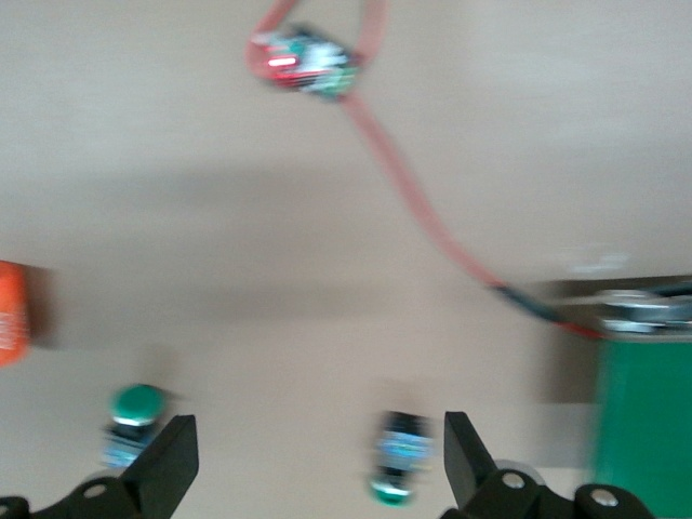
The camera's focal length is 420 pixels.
Prompt: Gust hitting the green cap near (137, 404) on its centre-facing side: would it move right or left in the photo?
Response: left

Prompt: Does moving the orange cylinder near (13, 291) leftward, as the camera sees it, eat into the gap between it and the green cap near (137, 404)?
Response: no

Prompt: Suppose a haze effect is added that grows stronger toward the top of the picture; which of the orange cylinder near (13, 291) or the green cap near (137, 404) looks hazier?
Response: the orange cylinder

